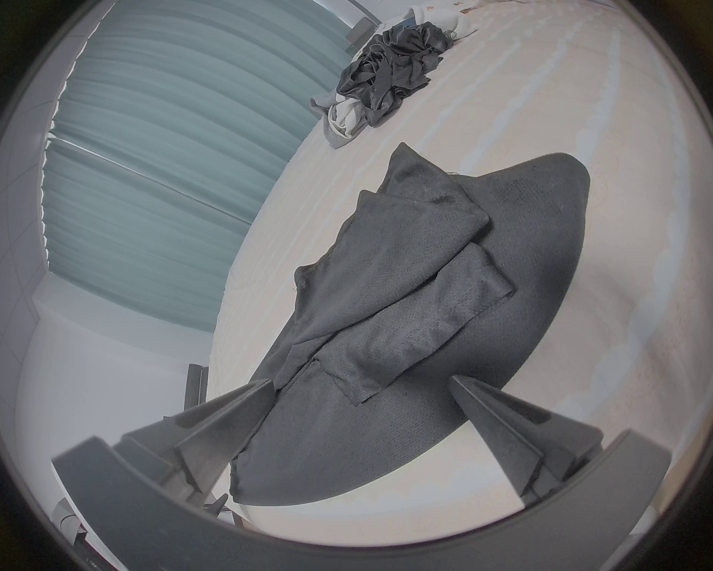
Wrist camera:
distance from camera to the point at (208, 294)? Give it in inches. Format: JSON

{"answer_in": 69.4}

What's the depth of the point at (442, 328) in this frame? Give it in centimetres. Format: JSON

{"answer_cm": 9.7}

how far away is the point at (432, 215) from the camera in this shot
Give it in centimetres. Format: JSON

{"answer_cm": 11.2}

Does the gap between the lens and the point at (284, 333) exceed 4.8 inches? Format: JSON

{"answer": true}

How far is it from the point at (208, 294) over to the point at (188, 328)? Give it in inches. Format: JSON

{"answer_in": 27.2}

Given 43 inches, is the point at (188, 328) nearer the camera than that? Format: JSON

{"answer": false}

